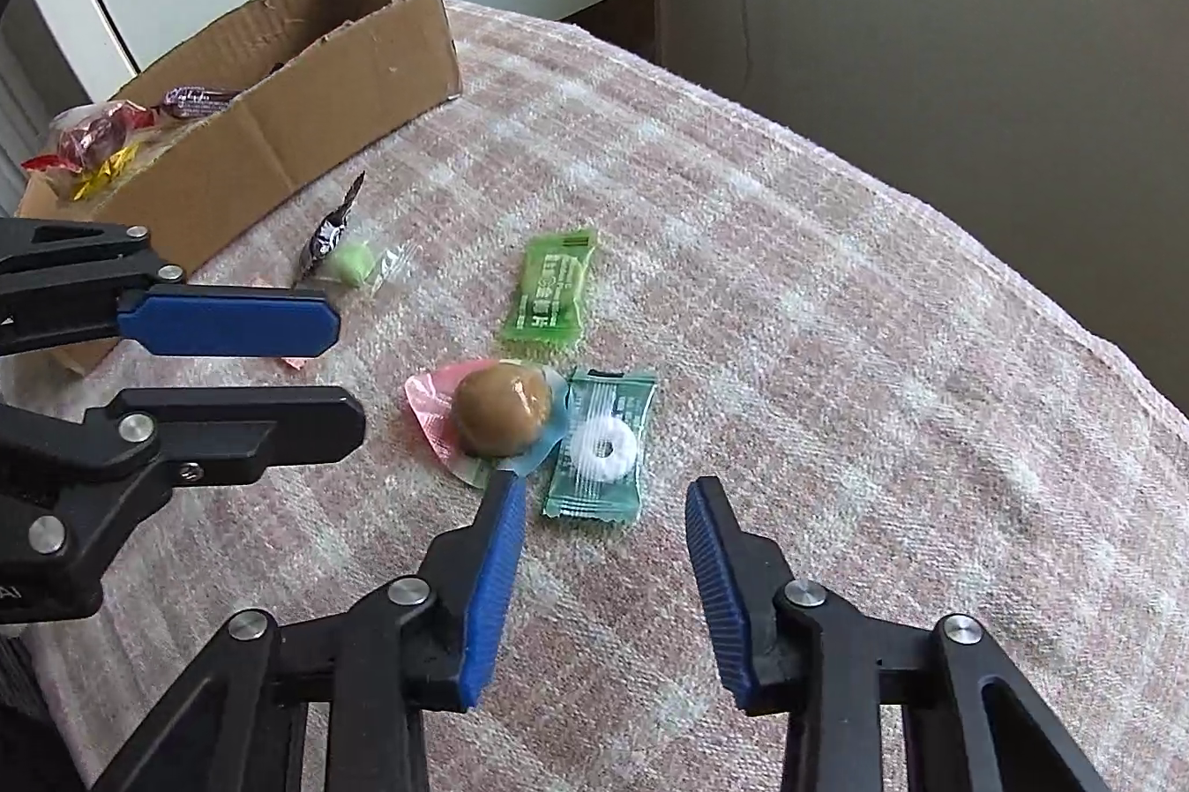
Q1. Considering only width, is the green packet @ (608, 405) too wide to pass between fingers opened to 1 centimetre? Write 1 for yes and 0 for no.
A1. 1

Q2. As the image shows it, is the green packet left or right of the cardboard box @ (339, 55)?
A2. right

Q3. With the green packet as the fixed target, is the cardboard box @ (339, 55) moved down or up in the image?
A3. down

